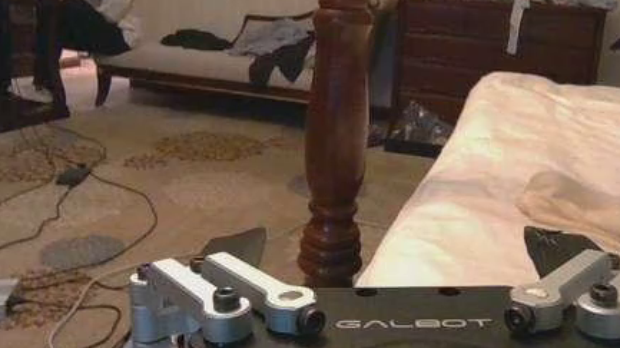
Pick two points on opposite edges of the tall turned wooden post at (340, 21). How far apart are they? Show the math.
Actual span: about 8.5 cm
Endpoints: (314, 20), (371, 23)
Span in pixels = sqrt((371 - 314)^2 + (23 - 20)^2) = 57 px
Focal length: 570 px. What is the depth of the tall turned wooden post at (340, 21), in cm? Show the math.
Depth = focal length * actual span / span in pixels = 570 * 8.5 / 57 = 85.0 cm
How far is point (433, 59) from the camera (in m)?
3.389
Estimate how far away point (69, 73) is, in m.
4.505
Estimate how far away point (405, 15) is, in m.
3.381
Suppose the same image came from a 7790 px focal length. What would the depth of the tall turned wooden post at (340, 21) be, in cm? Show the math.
Depth = focal length * actual span / span in pixels = 7790 * 8.5 / 57 = 1161.7 cm
